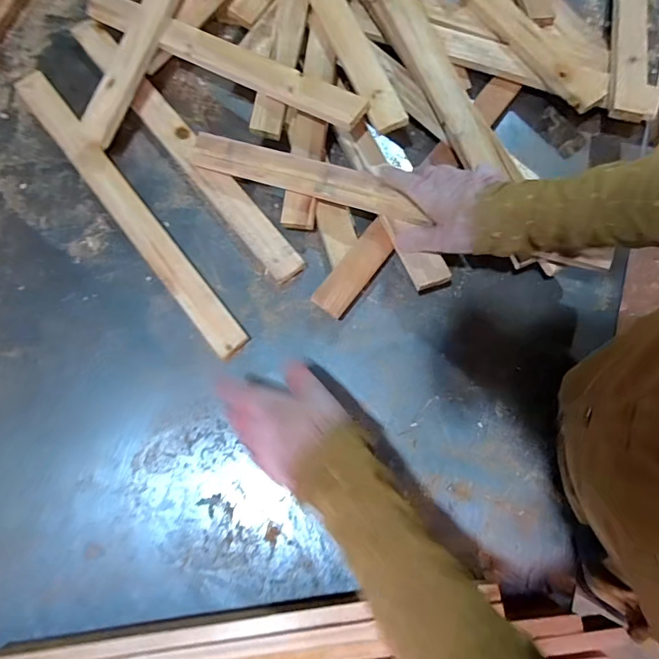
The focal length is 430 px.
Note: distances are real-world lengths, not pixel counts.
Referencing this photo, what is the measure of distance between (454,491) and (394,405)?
112 millimetres

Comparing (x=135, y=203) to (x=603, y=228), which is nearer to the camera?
(x=603, y=228)

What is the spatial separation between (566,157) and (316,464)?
0.536 metres

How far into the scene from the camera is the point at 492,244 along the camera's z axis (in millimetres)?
440

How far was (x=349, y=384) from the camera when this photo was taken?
1.640 ft

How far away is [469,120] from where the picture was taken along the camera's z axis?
1.713 feet

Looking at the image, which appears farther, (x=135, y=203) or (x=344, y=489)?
(x=135, y=203)

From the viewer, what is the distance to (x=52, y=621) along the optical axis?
0.428m

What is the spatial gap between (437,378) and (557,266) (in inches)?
7.45

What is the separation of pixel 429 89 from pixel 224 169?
27.7 cm

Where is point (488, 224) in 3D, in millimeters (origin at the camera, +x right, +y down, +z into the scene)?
(158, -104, 429)

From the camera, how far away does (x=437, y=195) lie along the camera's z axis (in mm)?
460

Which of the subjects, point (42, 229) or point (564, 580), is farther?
point (42, 229)

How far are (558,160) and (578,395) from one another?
0.399 meters

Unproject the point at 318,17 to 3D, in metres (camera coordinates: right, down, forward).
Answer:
(-0.014, -0.407, 0.564)

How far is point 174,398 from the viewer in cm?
50.3

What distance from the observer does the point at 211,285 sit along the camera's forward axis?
0.530 meters

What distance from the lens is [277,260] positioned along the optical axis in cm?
53.1

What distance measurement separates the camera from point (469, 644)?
26.5 centimetres

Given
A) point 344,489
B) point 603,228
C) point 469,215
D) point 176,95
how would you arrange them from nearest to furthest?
point 344,489 → point 603,228 → point 469,215 → point 176,95

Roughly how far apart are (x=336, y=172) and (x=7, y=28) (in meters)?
0.567

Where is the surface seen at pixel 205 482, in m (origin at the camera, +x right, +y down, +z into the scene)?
(-0.137, 0.169, 0.476)

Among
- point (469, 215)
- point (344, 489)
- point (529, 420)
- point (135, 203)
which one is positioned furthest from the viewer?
point (135, 203)
